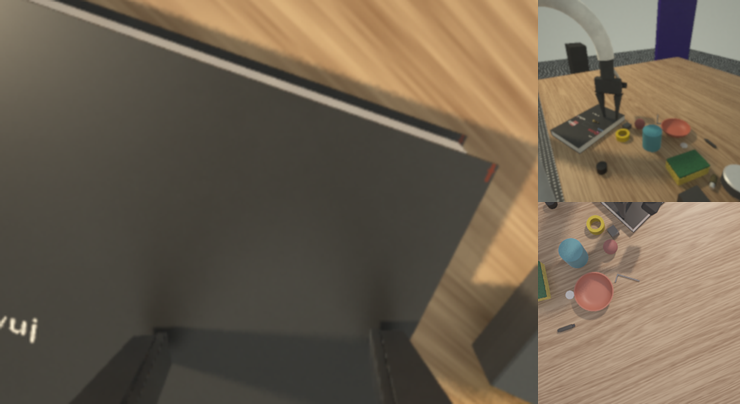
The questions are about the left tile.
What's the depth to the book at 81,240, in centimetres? About 11.0 cm.
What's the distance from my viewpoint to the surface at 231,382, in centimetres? The surface at 231,382 sits about 12.1 cm away.
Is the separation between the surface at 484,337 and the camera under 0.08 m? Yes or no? no
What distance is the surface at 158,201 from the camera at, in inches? Its depth is about 4.2 in.
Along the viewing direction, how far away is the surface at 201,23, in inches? Its depth is about 4.6 in.
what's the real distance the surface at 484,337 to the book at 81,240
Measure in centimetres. Approximately 10.0 cm.
